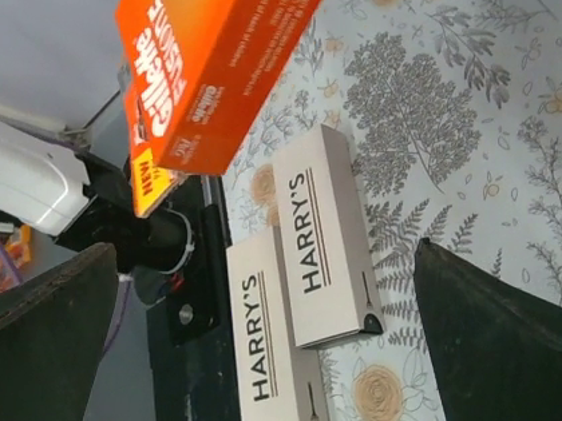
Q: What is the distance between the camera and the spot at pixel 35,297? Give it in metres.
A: 0.099 metres or so.
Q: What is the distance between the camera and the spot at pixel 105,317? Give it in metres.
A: 0.136 metres or so.
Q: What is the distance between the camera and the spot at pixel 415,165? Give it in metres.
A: 0.388 metres or so.
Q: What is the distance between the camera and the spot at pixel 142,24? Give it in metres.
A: 0.196 metres or so.
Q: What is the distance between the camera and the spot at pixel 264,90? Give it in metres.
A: 0.150 metres or so.
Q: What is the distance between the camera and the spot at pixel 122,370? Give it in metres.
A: 0.596 metres or so.
